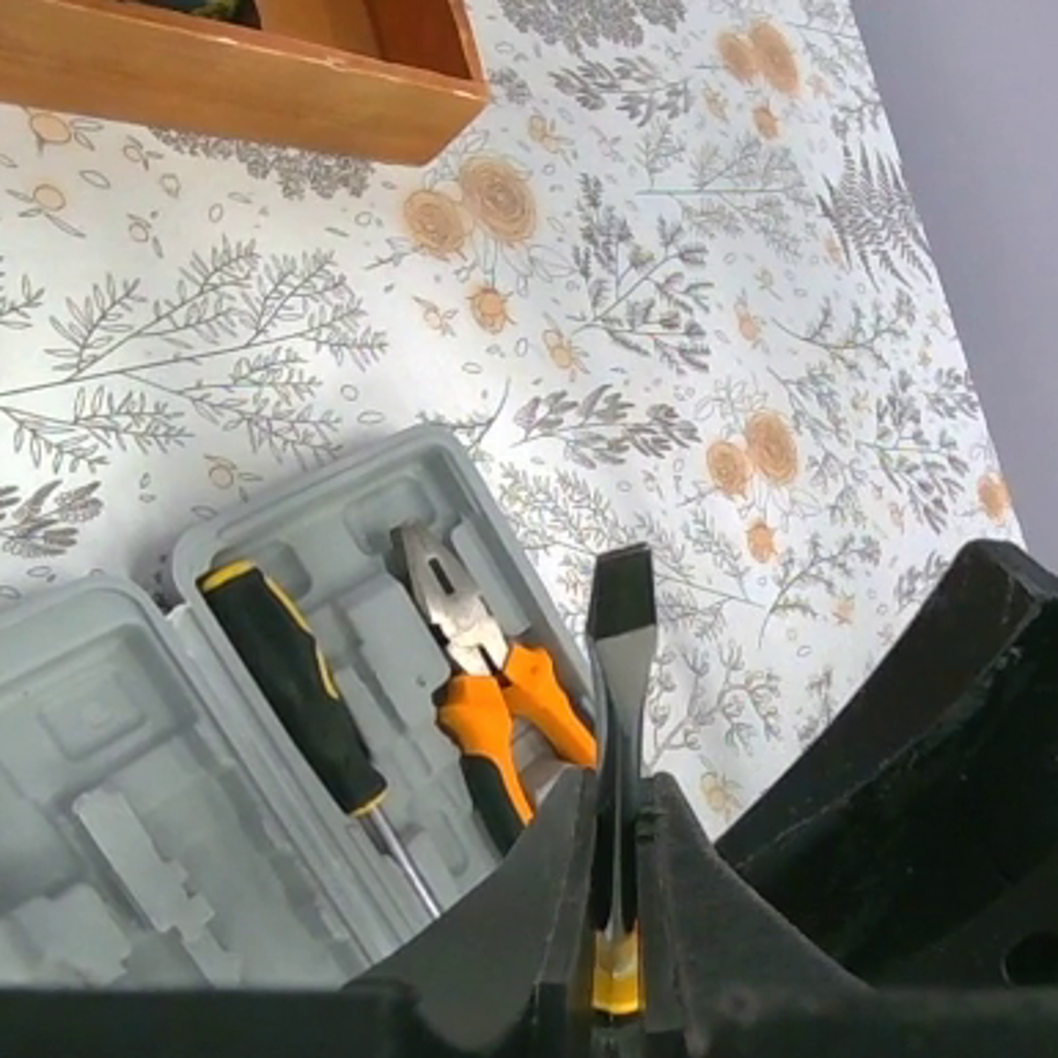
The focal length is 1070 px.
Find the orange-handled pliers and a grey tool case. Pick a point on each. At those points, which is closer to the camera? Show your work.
Orange-handled pliers: pixel (504, 682), depth ≈ 37.6 cm
Grey tool case: pixel (64, 798), depth ≈ 28.7 cm
Depths: 28.7 < 37.6
Closer: grey tool case
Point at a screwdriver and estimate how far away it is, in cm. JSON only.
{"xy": [259, 614], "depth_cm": 31.1}
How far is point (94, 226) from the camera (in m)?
0.330
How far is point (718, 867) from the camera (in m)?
0.108
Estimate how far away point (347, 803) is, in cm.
32.4
